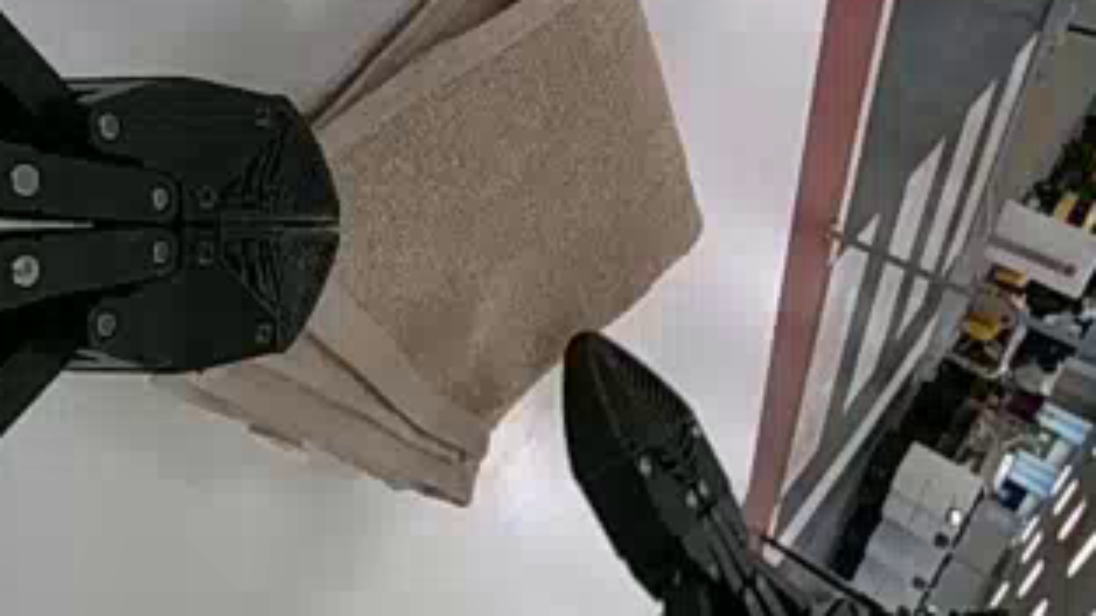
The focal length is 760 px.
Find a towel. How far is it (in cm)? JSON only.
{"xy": [491, 120], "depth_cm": 25.1}
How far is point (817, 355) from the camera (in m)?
4.425
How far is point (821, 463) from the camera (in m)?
5.754
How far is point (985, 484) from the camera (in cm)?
786.8
